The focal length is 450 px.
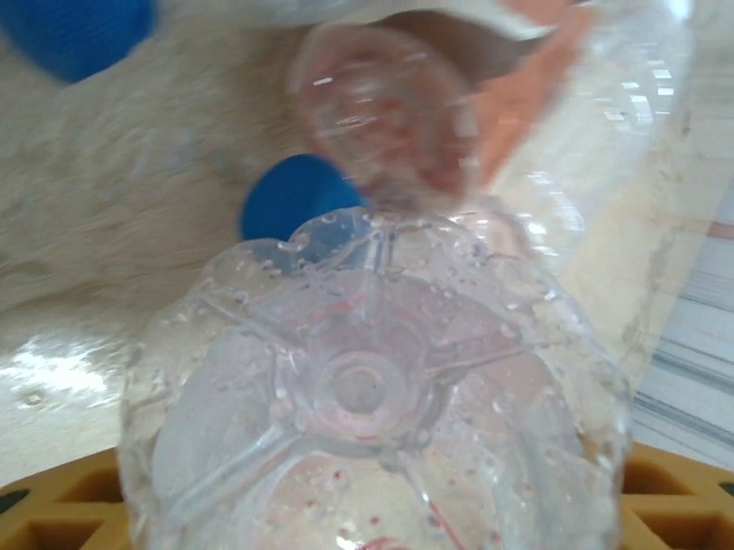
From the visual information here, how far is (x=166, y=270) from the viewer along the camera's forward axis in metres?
0.124

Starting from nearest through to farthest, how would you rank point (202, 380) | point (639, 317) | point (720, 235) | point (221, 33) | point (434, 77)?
point (202, 380), point (434, 77), point (221, 33), point (639, 317), point (720, 235)

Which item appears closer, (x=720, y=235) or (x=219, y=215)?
(x=219, y=215)

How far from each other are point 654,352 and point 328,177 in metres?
0.713

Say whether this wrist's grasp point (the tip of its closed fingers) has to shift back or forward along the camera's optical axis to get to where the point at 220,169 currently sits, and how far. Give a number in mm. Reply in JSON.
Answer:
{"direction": "forward", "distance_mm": 32}

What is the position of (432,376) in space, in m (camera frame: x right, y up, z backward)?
(0.010, -0.015, -0.063)

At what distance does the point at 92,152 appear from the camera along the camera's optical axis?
0.103 meters

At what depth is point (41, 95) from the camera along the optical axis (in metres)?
0.094

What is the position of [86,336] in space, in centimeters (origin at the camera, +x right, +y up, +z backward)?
(-7.1, -1.7, -11.5)

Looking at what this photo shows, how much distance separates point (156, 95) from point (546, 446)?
0.112 m

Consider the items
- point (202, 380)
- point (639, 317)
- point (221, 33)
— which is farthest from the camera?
point (639, 317)

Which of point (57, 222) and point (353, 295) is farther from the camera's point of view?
point (57, 222)

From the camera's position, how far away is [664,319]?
2.070 ft

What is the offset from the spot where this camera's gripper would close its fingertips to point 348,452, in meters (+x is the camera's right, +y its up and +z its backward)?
(-0.003, 0.012, 0.038)

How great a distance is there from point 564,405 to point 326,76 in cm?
8.9

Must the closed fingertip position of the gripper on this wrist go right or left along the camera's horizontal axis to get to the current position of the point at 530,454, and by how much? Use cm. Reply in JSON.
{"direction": "right", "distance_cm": 2.2}

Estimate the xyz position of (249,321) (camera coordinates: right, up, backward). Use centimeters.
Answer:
(-1.7, -0.7, -6.6)

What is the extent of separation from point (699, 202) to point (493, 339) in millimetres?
640

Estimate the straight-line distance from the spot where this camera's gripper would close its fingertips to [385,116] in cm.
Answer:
7.2

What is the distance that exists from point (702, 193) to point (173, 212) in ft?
2.142

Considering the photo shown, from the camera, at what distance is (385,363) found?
63 mm

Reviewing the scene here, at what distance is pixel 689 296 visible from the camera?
2.304 feet

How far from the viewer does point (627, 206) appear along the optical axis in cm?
37.6

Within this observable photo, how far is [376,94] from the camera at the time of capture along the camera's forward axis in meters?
0.104

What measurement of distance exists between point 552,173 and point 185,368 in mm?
254

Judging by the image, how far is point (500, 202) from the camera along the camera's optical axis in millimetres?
234

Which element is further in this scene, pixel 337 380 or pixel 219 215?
pixel 219 215
